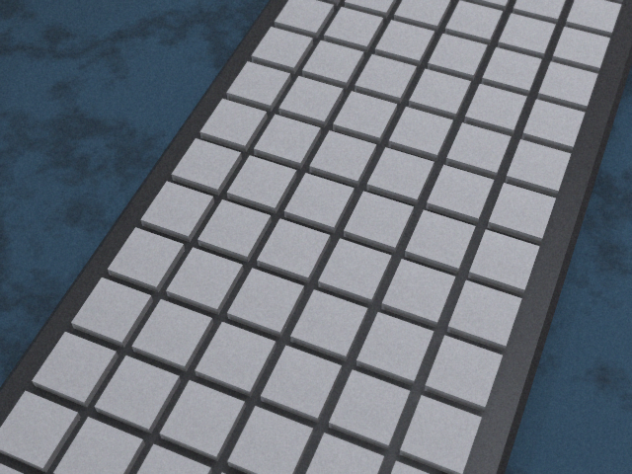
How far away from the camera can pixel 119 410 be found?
0.737ft

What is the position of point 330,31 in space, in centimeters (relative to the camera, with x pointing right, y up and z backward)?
(0.5, 7.2, -30.8)

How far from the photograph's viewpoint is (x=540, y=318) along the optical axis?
0.793ft

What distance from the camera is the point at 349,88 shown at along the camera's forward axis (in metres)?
0.29

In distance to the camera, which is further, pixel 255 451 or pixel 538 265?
pixel 538 265

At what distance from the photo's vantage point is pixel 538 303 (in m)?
0.24

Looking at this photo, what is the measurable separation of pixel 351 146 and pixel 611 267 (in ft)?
0.29

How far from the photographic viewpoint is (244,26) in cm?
33.6

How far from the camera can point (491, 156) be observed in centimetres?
27.3

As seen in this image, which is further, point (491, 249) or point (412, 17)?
point (412, 17)

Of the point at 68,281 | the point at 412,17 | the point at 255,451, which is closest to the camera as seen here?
the point at 255,451

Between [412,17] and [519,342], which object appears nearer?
[519,342]

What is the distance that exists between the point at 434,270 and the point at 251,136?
7.5 centimetres

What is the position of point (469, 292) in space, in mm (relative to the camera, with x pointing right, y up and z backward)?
(42, -15, -243)

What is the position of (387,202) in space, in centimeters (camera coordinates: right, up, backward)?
(2.1, 1.0, -26.3)

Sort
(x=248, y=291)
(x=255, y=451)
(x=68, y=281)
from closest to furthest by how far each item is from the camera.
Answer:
(x=255, y=451) → (x=248, y=291) → (x=68, y=281)

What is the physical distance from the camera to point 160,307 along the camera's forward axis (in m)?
0.24

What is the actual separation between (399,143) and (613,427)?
10.4 cm

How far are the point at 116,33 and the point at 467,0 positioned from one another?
132 mm

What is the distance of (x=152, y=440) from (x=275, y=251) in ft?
0.21

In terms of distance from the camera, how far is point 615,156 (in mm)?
294

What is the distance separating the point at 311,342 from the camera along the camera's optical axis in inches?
9.26

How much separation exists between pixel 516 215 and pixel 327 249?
0.06 meters
